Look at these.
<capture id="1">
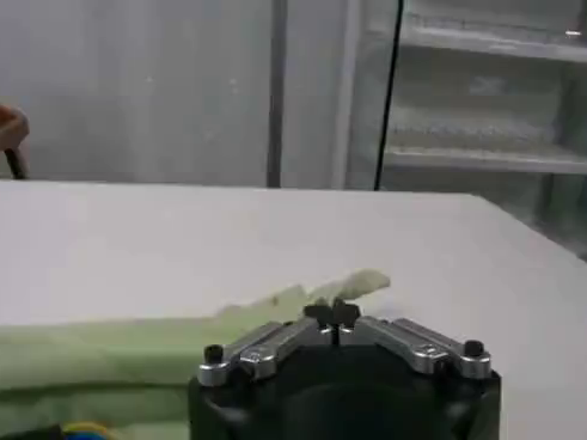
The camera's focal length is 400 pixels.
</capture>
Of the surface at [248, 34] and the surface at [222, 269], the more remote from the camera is the surface at [248, 34].
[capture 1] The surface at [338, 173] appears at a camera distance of 6.1 feet.
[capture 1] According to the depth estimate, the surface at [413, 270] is 1.3 feet from the camera.
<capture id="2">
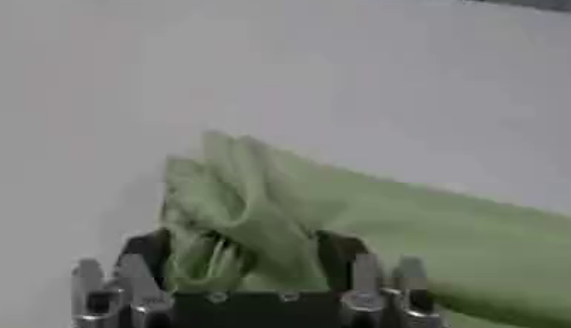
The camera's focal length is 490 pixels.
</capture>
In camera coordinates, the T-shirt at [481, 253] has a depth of 0.8 feet.
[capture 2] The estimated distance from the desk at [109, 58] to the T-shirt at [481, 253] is 0.9 feet.
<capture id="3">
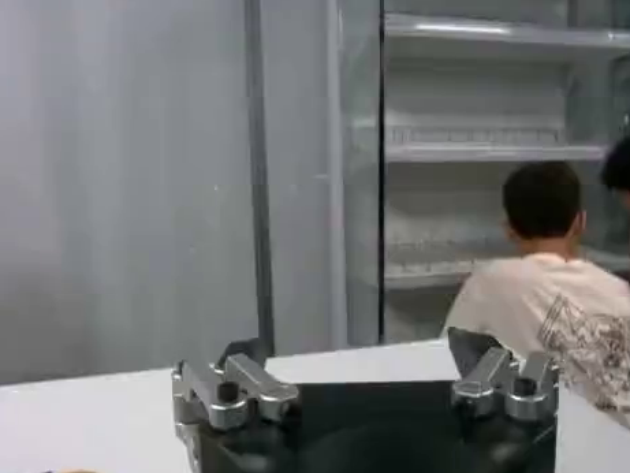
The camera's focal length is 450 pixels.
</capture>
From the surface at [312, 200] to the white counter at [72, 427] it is 4.9 feet.
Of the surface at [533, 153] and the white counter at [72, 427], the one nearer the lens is the white counter at [72, 427].
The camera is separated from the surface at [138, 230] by 6.0 feet.
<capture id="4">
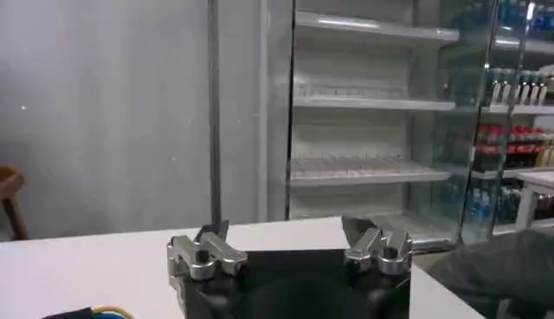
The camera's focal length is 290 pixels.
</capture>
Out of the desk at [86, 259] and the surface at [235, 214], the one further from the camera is the surface at [235, 214].
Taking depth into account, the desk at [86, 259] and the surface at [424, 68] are 6.4 feet apart.
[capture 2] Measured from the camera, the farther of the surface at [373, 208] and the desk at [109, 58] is the desk at [109, 58].
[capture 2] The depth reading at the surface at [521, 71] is 1.4 feet.
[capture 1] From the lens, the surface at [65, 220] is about 1.6 feet away.
